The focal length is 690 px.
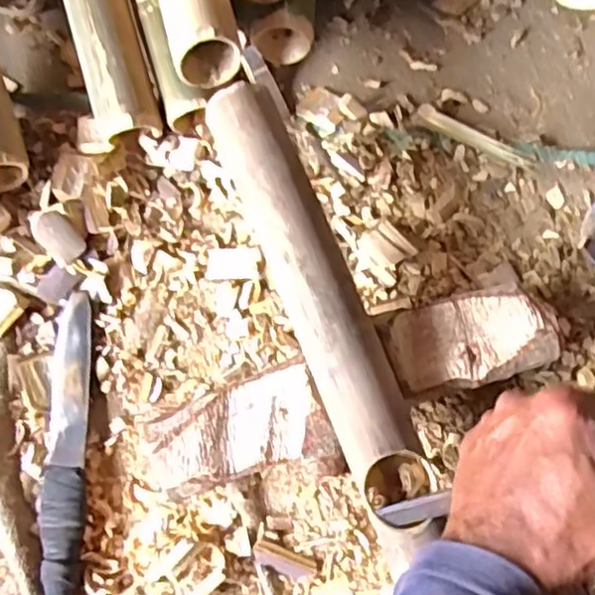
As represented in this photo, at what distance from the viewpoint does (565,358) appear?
22.14 inches

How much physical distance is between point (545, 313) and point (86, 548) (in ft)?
1.34

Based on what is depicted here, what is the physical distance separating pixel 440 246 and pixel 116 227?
0.30 meters

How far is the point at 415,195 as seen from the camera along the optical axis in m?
0.64

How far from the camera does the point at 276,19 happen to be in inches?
23.25

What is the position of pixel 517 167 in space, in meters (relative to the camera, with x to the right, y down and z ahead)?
(0.200, -0.118, 0.624)

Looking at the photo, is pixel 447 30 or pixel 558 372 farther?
pixel 447 30

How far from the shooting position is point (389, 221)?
630mm

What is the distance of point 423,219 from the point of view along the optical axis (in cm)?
62.7

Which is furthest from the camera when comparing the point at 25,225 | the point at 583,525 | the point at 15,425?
the point at 25,225

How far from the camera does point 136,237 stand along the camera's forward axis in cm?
64.2

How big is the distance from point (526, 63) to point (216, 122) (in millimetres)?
328

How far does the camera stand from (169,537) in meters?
0.55

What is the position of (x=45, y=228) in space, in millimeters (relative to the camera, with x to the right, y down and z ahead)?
(-228, -62, 642)

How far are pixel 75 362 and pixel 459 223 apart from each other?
1.183 ft

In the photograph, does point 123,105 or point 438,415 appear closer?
point 438,415

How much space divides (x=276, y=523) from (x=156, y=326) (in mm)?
202

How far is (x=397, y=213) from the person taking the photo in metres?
0.63

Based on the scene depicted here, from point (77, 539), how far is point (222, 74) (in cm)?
39.1

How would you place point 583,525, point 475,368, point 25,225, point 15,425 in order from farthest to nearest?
point 25,225 > point 15,425 > point 475,368 > point 583,525

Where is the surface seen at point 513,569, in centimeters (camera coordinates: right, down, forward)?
(9.9, 12.4, 30.5)

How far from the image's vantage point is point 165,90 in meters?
0.65

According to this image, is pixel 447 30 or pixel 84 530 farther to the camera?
pixel 447 30
